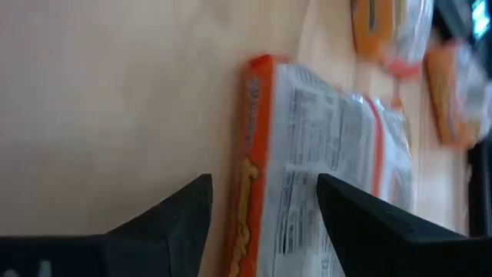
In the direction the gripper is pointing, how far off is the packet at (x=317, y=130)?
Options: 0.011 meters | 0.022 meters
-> 0.011 meters
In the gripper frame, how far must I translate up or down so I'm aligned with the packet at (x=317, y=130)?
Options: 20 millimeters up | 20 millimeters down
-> 20 millimeters up
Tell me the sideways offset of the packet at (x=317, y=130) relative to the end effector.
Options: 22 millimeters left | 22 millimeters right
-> 22 millimeters right
